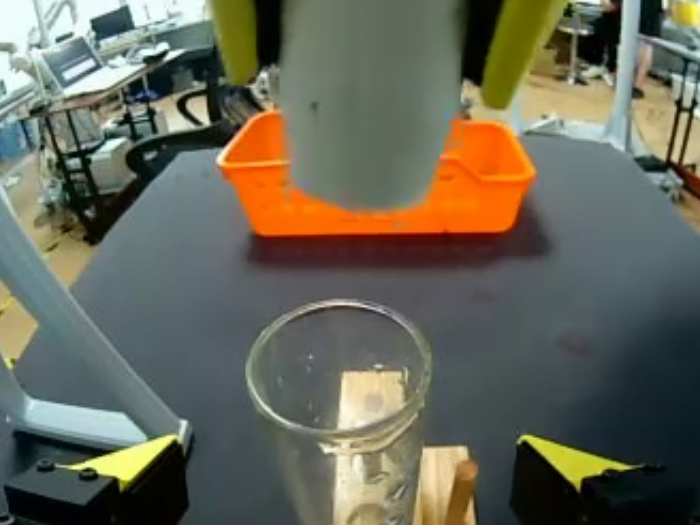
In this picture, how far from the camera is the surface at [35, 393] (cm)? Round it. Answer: 30
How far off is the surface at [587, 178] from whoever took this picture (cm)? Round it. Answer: 51
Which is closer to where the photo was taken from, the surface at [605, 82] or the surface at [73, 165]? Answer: surface at [73, 165]
